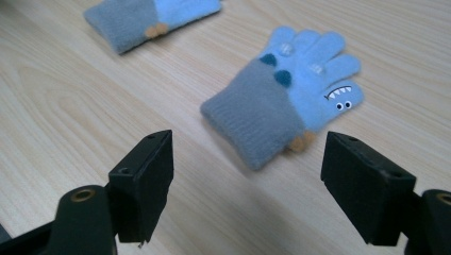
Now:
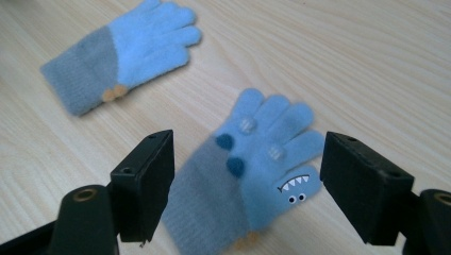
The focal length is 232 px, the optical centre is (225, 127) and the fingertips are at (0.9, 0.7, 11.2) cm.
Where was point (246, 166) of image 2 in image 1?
[292, 78]
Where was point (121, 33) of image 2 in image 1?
out of view
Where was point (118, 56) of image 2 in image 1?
[155, 3]
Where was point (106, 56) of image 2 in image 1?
[145, 4]
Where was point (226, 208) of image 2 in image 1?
[279, 112]
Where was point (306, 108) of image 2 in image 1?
[338, 37]
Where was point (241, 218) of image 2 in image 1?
[296, 119]
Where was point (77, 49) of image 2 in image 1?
out of view
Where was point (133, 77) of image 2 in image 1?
[172, 18]
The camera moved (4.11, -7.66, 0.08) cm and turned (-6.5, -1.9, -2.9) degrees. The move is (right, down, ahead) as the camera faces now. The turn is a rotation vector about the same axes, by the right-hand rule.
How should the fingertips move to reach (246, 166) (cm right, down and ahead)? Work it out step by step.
Same point in image 1: (292, 78)
Lens distortion: small
With the camera's turn undone = (292, 78) rotated by (6.5, 1.9, 2.9) degrees = (306, 53)
Parallax in y = 53 − 166 = -113 px
Pixels from centre = 53 − 127 = -74 px
Depth = (focal length × move down − pixels from centre × move ahead) ÷ parallax = (232 × (-7.66) − (-74) × 0.08) ÷ (-113) = (-1777.12 − (-5.92)) ÷ (-113) = -1771.2 ÷ (-113) = 15.7 cm
Right of the camera = (x − centre x) × depth ÷ focal length = (246 − 225) × 15.7 ÷ 232 = 1.4 cm
Down from the camera = (y − centre y) × depth ÷ focal length = (166 − 127) × 15.7 ÷ 232 = 2.6 cm
From the fingertips = (right, down, depth) − fingertips = (1.4, 2.6, 15.7) − (0.9, 0.7, 11.2) = (0.5, 1.9, 4.5) cm
Between the fingers? no
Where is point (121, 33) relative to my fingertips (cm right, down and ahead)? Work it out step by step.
Same point in image 1: out of view, so can't triangulate
Depth ≈ 20.2 cm
Right of the camera = (x − centre x) × depth ÷ focal length = (121 − 225) × 20.2 ÷ 232 = -9.1 cm
Down from the camera = (y − centre y) × depth ÷ focal length = (33 − 127) × 20.2 ÷ 232 = -8.2 cm
From the fingertips = (right, down, depth) − fingertips = (-9.1, -8.2, 20.2) − (0.9, 0.7, 11.2) = (-10.0, -8.9, 9.0) cm
Between the fingers? no
